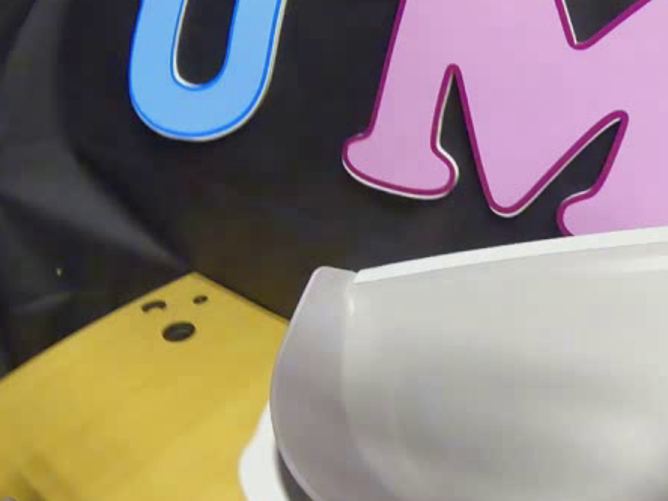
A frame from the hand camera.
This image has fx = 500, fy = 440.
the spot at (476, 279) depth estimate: 196 millimetres.
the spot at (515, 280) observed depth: 185 millimetres.
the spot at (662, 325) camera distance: 142 millimetres.
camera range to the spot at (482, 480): 147 millimetres.
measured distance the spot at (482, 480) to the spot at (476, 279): 94 millimetres.
